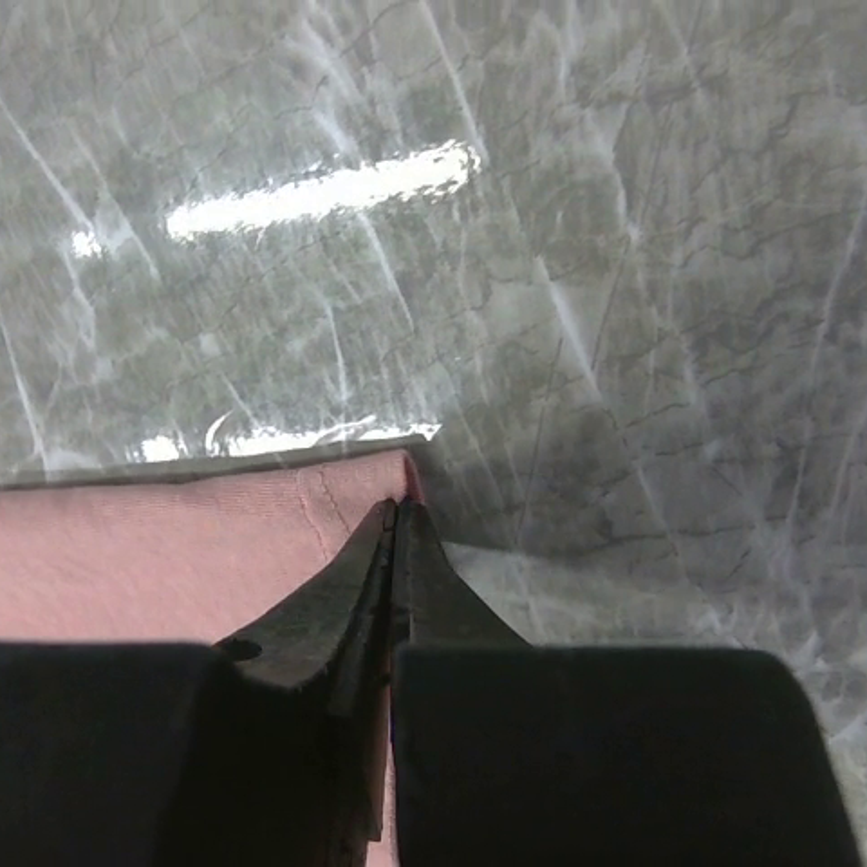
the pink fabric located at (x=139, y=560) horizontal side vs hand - left
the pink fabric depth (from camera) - 19cm
